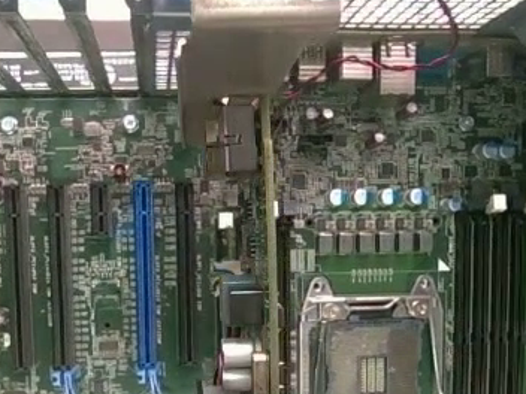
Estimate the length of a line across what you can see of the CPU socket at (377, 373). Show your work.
Actual size ≈ 7.5 cm
Opposite edges: (295, 375), (442, 373)
Size in pixels = √((442 - 295)² + (375 - 373)²) = 147 px
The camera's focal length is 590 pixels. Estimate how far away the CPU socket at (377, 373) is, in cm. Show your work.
Distance from the camera = focal length × actual size / size in pixels = 590 × 7.5 / 147 = 30.1 cm
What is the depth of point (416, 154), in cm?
29.9
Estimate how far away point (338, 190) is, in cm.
28.9
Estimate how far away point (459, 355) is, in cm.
30.4
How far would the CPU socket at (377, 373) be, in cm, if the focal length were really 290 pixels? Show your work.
Distance from the camera = focal length × actual size / size in pixels = 290 × 7.5 / 147 = 14.8 cm
